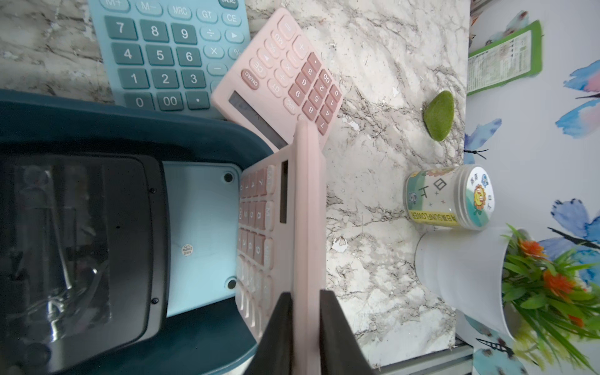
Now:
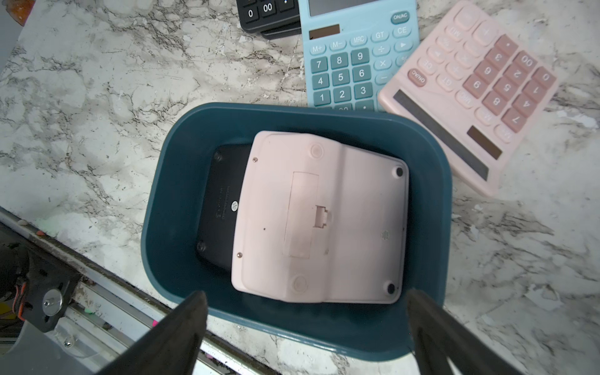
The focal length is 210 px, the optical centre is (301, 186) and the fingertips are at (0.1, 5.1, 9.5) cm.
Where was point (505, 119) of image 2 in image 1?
[316, 125]
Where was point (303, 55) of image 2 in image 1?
[88, 2]
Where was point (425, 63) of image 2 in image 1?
[257, 66]
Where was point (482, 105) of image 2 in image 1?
[302, 112]
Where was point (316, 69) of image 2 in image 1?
[118, 34]
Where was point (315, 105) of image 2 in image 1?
[124, 88]
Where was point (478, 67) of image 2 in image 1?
[297, 78]
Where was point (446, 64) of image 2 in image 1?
[274, 70]
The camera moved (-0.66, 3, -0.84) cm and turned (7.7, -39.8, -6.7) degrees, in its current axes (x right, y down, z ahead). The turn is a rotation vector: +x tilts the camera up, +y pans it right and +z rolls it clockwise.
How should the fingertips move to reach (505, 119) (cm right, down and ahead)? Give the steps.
Match in image 1: (316, 125)
Lens distortion: small
With the camera's turn undone = (316, 125) rotated by (-7.7, 39.8, 6.7) degrees = (508, 152)
Parallax in y = 152 - 119 = 33 px
Pixels from centre = 152 - 186 = -34 px
Depth = (focal length · move down - pixels from centre · move ahead) / parallax = (210 · 3 - (-34) · (-0.84)) / 33 = (630 - 28.56) / 33 = 601.44 / 33 = 18.2 cm
Right of the camera ≈ 17.7 cm
Down from the camera ≈ -5.4 cm
Offset = (right, down, depth) - fingertips = (17.7, -5.4, 18.2) - (0.1, 5.1, 9.5) = (17.6, -10.5, 8.7) cm
Would closing now pinch that exact spot? no
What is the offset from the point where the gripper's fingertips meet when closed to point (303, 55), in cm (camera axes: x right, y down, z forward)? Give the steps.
Match in image 1: (88, 2)
Lens distortion: small
With the camera's turn undone = (88, 2) rotated by (-7.7, 39.8, 6.7) degrees = (299, 78)
Parallax in y = 78 - 55 = 23 px
Pixels from centre = 78 - 186 = -108 px
Depth = (focal length · move down - pixels from centre · move ahead) / parallax = (210 · 3 - (-108) · (-0.84)) / 23 = (630 - 90.72) / 23 = 539.28 / 23 = 23.4 cm
Right of the camera ≈ 0.3 cm
Down from the camera ≈ -13.6 cm
Offset = (right, down, depth) - fingertips = (0.3, -13.6, 23.4) - (0.1, 5.1, 9.5) = (0.2, -18.7, 13.9) cm
Would closing now pinch that exact spot? no
